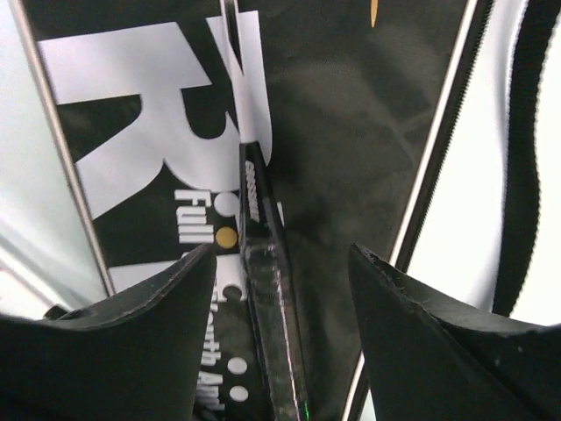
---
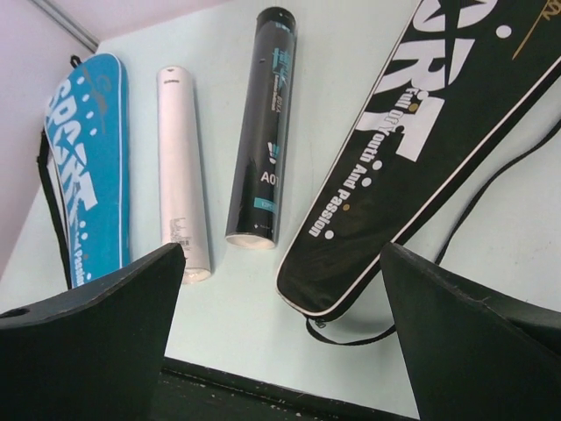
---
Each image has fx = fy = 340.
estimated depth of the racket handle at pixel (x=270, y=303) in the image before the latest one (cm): 17.8
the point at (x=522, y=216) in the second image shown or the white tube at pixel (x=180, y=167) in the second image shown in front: point at (x=522, y=216) in the second image shown
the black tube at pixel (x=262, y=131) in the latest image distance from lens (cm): 48.4
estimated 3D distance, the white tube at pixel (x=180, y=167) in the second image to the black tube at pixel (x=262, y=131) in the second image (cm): 14.8
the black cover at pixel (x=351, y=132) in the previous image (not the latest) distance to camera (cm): 16.6
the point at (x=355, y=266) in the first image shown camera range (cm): 13.1
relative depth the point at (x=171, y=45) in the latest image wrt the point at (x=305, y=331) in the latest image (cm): 34.6
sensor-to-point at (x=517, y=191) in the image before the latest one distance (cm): 17.9
